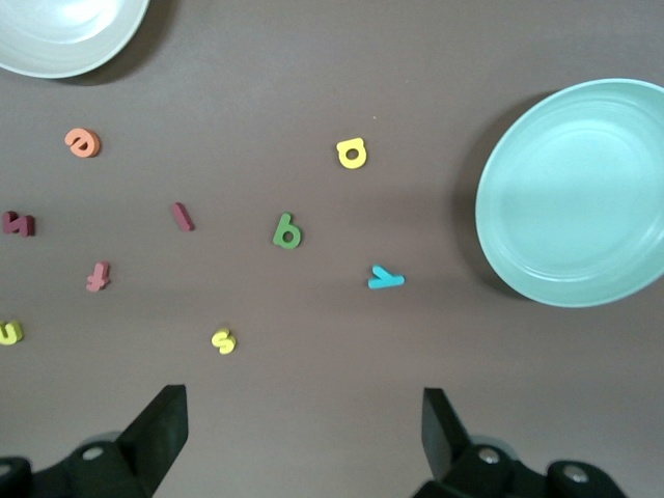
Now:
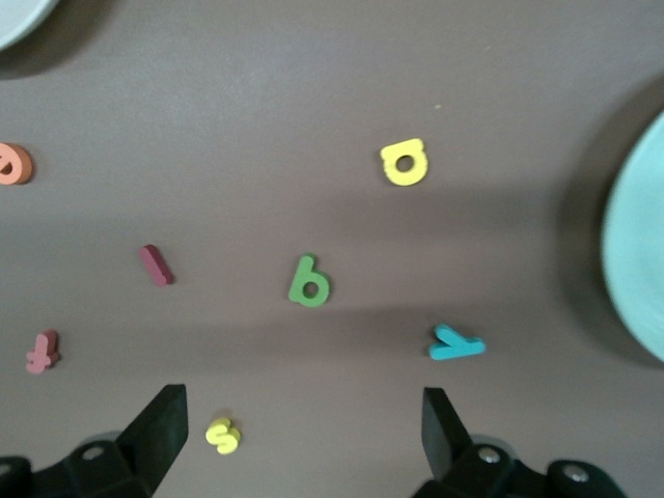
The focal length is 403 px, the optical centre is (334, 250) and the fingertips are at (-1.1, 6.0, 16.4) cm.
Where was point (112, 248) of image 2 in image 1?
[152, 204]
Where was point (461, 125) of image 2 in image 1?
[389, 130]
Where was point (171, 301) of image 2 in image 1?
[192, 243]
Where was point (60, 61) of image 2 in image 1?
[125, 75]
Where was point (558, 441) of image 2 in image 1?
[460, 362]
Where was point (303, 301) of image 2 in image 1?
[283, 244]
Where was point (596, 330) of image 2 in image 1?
[479, 271]
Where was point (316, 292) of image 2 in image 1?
[292, 238]
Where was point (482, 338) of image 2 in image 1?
[403, 274]
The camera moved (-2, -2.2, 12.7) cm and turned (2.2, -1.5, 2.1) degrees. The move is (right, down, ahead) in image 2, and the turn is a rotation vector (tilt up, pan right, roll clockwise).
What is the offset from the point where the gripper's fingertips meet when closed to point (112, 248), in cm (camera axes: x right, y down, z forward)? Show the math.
In image 1: (152, 204)
Lens distortion: small
Without the rotation = (152, 204) rotated by (-2.2, 1.5, -2.1) degrees = (164, 226)
Disparity in x = 164 − 112 = 52 px
Pixels from centre = 164 − 334 = -170 px
Depth = (focal length × move right − pixels from centre × move ahead) / disparity = (403 × (-2) − (-170) × 12.7) / 52 = (-806 − (-2159)) / 52 = 1353 / 52 = 26.0 cm
Right of the camera ≈ -14.5 cm
Down from the camera ≈ -0.1 cm
From the fingertips = (right, down, depth) − fingertips = (-14.5, -0.1, 26.0) − (-1.1, 6.0, 16.4) = (-13.4, -6.1, 9.6) cm
Is that point where the fingertips would close? no
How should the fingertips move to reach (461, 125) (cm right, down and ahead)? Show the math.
In image 1: (389, 130)
Lens distortion: small
Without the rotation = (389, 130) rotated by (-2.2, 1.5, -2.1) degrees = (395, 144)
Disparity in x = 395 − 461 = -66 px
Pixels from centre = 395 − 334 = 61 px
Depth = (focal length × move right − pixels from centre × move ahead) / disparity = (403 × (-2) − 61 × 12.7) / (-66) = (-806 − 774.7) / (-66) = -1580.7 / (-66) = 23.9 cm
Right of the camera = (x − centre x) × depth / focal length = (461 − 334) × 23.9 / 403 = 7.5 cm
Down from the camera = (y − centre y) × depth / focal length = (125 − 250) × 23.9 / 403 = -7.4 cm
From the fingertips = (right, down, depth) − fingertips = (7.5, -7.4, 23.9) − (-1.1, 6.0, 16.4) = (8.6, -13.4, 7.5) cm
Is that point where the fingertips would close? no
